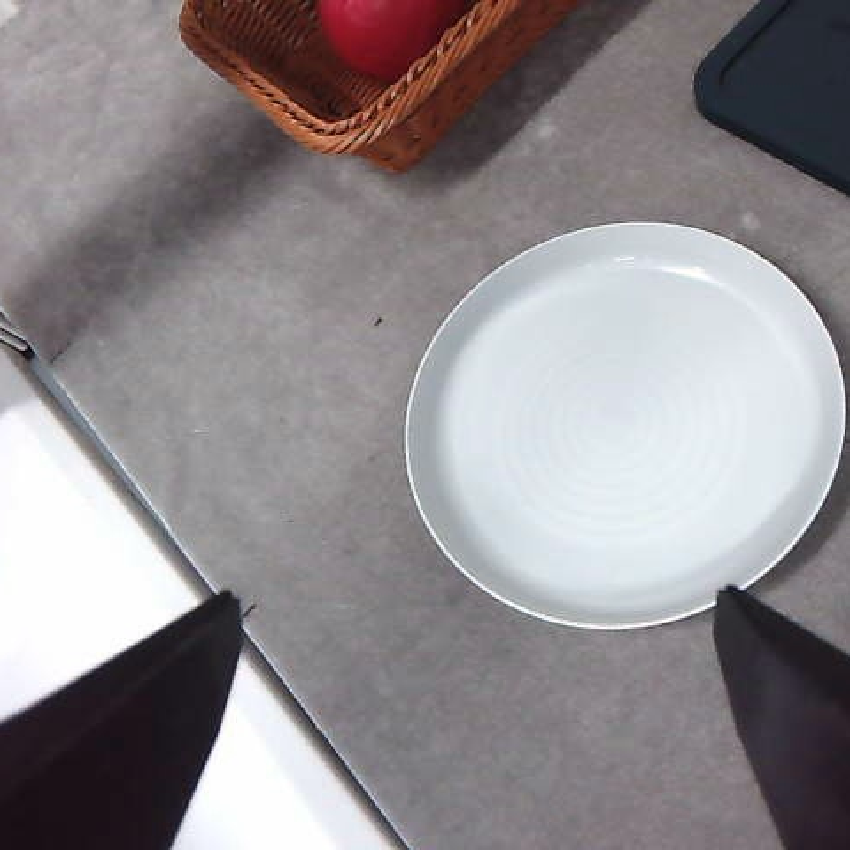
Q: For the log: distance between the tomato located at (379, 29) and the white plate located at (627, 422)? Tell me briefly.
A: approx 24.6 cm
Q: Find the true width of the white plate. Tell me briefly.
A: Somewhere near 18.4 cm.
Q: Depth-wise, which is further back, the white plate or the tomato? Answer in a sentence.
A: That's the tomato.
